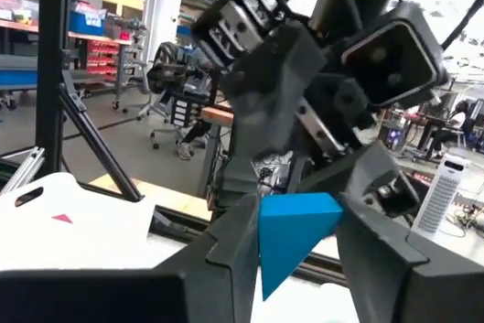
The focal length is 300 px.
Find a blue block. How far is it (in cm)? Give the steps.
Position in the image: (293, 233)
Edge pixels: (260, 210), (306, 256)
Apparent size = √((306 - 260)² + (256 - 210)²) = 65 px
True size ≈ 2.1 cm
Distance = focal length × true size / apparent size = 300 × 2.1 / 65 = 9.7 cm
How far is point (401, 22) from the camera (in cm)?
16.9
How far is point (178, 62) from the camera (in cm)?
192.2
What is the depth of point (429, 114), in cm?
485.8
